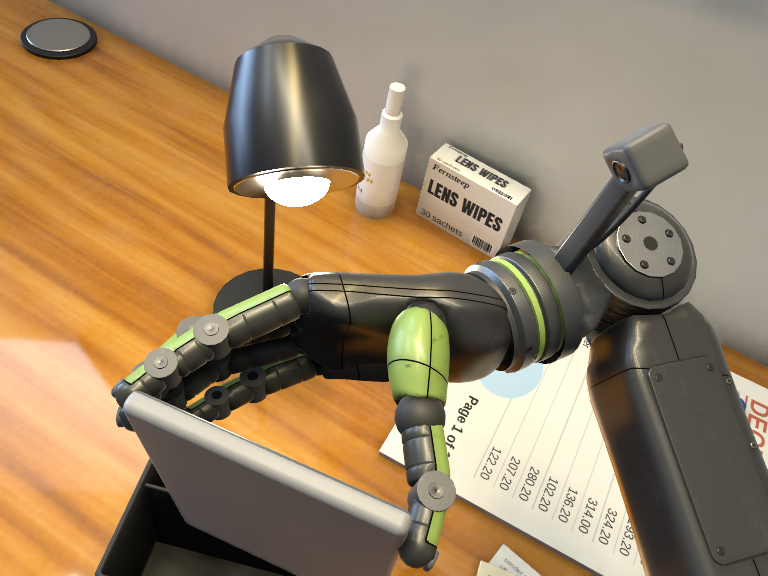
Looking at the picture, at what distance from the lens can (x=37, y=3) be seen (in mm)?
1002

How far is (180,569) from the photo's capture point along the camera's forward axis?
539 mm

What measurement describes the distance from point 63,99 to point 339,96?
0.551m

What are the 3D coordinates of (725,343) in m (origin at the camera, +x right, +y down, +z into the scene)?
(0.370, 0.060, 0.780)

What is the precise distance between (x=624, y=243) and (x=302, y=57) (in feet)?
0.779

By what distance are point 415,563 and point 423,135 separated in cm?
60.6

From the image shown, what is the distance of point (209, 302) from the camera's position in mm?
711

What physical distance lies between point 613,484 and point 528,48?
0.412 metres

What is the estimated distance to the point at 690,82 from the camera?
0.631 m

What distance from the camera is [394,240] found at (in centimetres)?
80.7

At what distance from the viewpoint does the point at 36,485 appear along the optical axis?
0.567 metres

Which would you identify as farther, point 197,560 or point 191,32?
point 191,32

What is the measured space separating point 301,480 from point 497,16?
0.545 meters

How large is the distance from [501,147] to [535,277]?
447 millimetres

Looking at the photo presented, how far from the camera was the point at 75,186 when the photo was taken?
2.575 feet

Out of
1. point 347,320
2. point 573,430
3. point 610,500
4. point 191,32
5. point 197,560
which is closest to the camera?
point 347,320

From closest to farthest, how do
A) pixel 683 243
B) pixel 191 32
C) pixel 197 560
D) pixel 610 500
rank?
pixel 683 243 → pixel 197 560 → pixel 610 500 → pixel 191 32

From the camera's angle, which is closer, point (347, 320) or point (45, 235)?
point (347, 320)

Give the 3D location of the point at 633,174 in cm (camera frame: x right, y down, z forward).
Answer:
(10.4, -4.7, 30.0)

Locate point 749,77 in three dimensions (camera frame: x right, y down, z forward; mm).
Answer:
(307, -177, 604)

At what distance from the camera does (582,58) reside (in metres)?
0.668

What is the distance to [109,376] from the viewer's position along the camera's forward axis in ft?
2.099

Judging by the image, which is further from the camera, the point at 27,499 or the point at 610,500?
the point at 610,500
